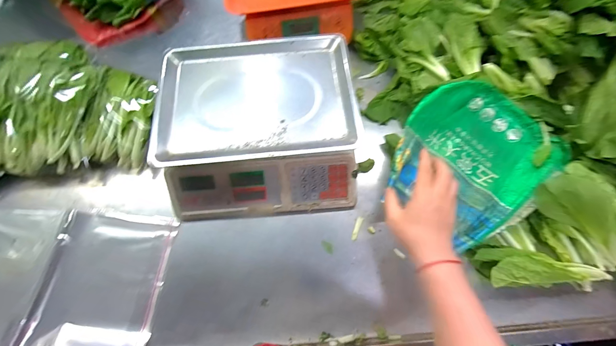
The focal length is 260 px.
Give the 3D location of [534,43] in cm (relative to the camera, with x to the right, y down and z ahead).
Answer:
(40.3, -23.0, 46.8)

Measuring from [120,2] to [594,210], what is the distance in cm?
100.4

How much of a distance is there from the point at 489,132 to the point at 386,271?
0.311m

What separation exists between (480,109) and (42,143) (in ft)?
2.488

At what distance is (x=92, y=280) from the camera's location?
1.446ft

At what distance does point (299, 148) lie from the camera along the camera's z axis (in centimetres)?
43.0

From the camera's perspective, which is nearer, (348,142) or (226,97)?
(348,142)

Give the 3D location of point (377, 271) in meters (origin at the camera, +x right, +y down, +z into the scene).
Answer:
(0.119, 0.169, 0.452)

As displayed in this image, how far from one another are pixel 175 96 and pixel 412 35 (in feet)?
1.680

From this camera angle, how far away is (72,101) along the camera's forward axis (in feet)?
1.501

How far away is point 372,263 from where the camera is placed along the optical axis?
45.7 cm

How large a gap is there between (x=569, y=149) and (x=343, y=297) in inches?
17.30

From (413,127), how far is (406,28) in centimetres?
28.4

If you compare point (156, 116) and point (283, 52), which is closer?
point (156, 116)

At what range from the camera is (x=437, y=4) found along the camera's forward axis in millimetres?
573

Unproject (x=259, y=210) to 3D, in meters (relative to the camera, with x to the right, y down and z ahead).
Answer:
(-0.089, 0.069, 0.482)

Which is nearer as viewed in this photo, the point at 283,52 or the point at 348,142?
the point at 348,142

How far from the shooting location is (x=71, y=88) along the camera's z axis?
1.484ft

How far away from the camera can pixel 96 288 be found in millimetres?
435

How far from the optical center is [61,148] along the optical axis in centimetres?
46.5

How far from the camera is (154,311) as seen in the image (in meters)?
0.429
